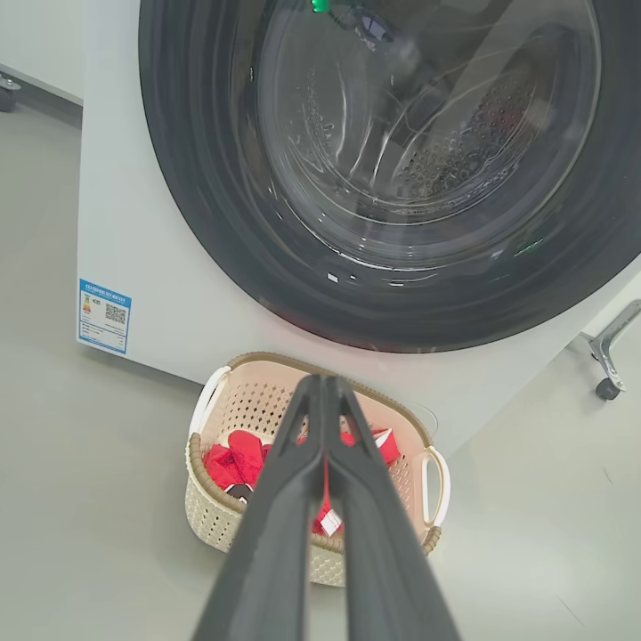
(1) Ranking the big white front-loading washing machine and the round washing machine door by distance from the camera, which comes out farther?
Solution: big white front-loading washing machine
(2) the blue label sticker how wide
[millimeters] Just the number.
Solution: 69
(3) Give me the range from the camera to the blue label sticker. [millimeters] Just the number.
Solution: 558
(4) Let me know the depth of the small cream perforated plastic basket. [millimeters] Just the number.
Solution: 403
